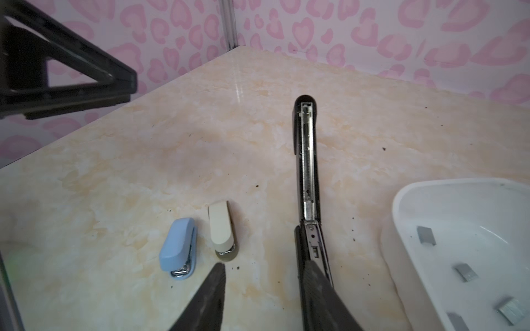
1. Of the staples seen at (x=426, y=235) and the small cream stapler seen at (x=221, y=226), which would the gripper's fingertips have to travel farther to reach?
staples
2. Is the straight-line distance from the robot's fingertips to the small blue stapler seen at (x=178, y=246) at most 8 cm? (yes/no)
no
